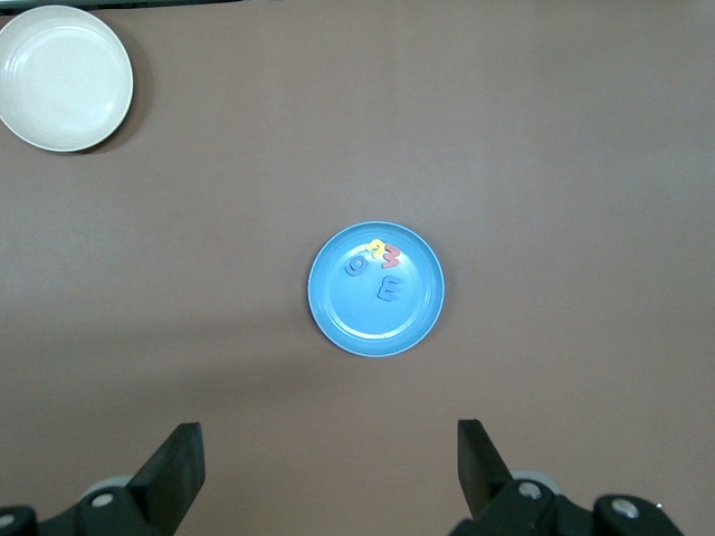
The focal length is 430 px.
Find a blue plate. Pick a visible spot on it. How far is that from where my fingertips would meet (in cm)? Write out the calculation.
Where the fingertips would meet: at (331, 427), depth ≈ 16.4 cm
Blue plate: at (375, 281), depth ≈ 64.3 cm
Ahead = object depth − fingertip depth = 64.3 − 16.4 = 47.9 cm
Right of the fingertips ≈ 3.5 cm
Down from the fingertips ≈ -4.2 cm
Total distance = √(ahead² + right² + down²) = √(47.9² + 3.5² + (-4.2)²) = 48.2 cm
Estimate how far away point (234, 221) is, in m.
0.637
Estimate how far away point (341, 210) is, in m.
0.642
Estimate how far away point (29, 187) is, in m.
0.623
